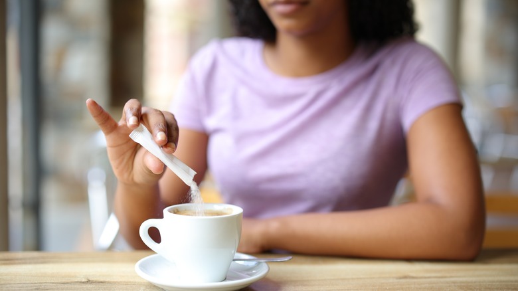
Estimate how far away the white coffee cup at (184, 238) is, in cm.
73.0
